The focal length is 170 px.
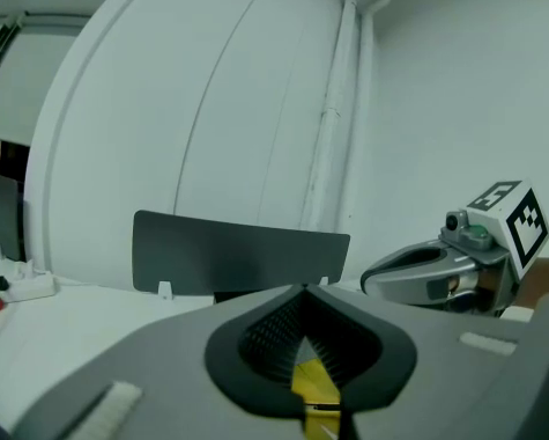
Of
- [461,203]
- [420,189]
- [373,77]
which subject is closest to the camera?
[461,203]

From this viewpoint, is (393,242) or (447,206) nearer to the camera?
(447,206)

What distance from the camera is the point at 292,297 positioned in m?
0.100

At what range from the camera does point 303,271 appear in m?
0.680

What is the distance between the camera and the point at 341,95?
66.7 cm

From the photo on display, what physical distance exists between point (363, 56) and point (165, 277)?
1.488 metres

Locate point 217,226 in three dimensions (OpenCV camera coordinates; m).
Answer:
(-0.164, 0.020, 0.507)

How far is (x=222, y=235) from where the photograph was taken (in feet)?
1.704

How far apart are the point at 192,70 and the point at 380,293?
79.4 centimetres

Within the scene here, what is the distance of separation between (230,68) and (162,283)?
766 mm

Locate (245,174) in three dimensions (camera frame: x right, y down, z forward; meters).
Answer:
(-0.111, -0.169, 0.642)

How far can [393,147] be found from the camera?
788 mm

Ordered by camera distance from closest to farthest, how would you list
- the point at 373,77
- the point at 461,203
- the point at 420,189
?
the point at 461,203 → the point at 420,189 → the point at 373,77

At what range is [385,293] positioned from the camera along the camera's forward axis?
13.5cm

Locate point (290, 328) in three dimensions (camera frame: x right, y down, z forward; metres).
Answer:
(0.007, 0.060, 0.090)

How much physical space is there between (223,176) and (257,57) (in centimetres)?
52.4

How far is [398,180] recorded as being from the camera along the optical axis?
2.494ft

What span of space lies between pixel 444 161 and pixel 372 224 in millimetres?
497

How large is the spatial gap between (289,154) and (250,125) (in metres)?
0.200

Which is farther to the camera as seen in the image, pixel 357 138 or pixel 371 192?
pixel 371 192

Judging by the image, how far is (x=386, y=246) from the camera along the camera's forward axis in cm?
78.9

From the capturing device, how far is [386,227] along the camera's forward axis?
0.800 meters
